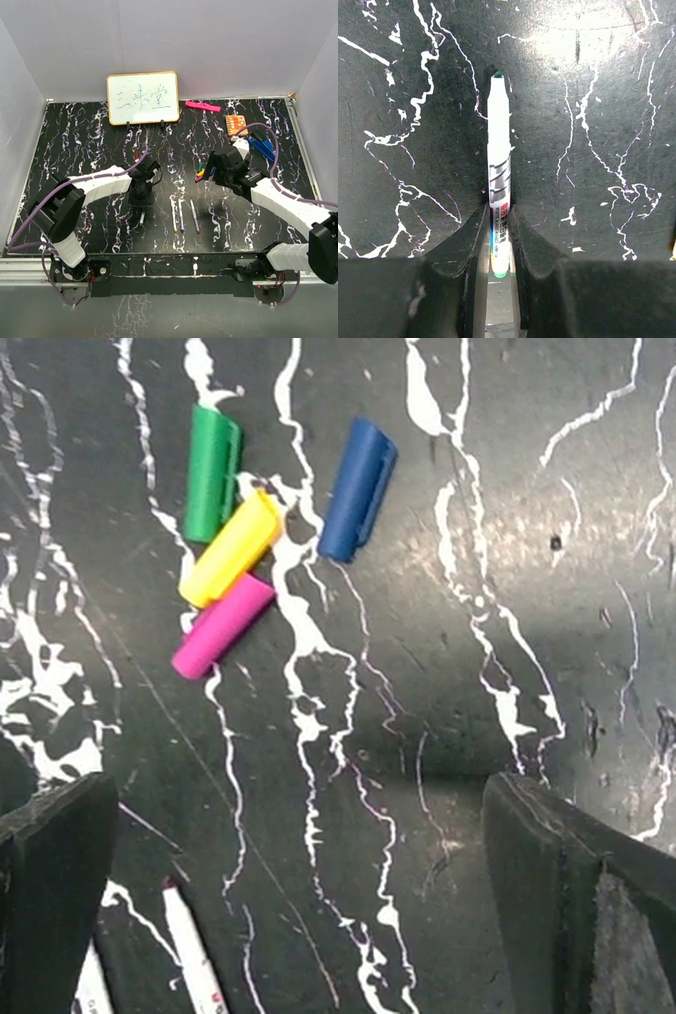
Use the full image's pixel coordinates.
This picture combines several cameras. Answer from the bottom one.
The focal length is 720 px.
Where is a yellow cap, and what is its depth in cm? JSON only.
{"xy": [232, 548], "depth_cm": 22.8}
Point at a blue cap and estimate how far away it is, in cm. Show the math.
Position in the image: (355, 488)
Edge pixels: (338, 563), (378, 426)
Size in pixels = sqrt((378 - 338)^2 + (563 - 426)^2) = 143 px
Actual size ≈ 4.1 cm
Distance from the camera = focal length * actual size / size in pixels = 720 * 4.1 / 143 = 20.6 cm
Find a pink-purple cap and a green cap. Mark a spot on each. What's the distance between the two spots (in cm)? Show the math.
Pink-purple cap: pixel (223, 627), depth ≈ 23.2 cm
Green cap: pixel (211, 473), depth ≈ 22.6 cm
Offset across the image ≈ 4.8 cm
Depth offset = 23.2 - 22.6 = 0.6 cm
Straight-line distance = sqrt(offset across the image^2 + depth offset^2) = sqrt(4.8^2 + 0.6^2) = 4.8 cm
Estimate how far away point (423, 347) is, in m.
0.215
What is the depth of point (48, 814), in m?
0.113
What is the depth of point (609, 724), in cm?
21.6
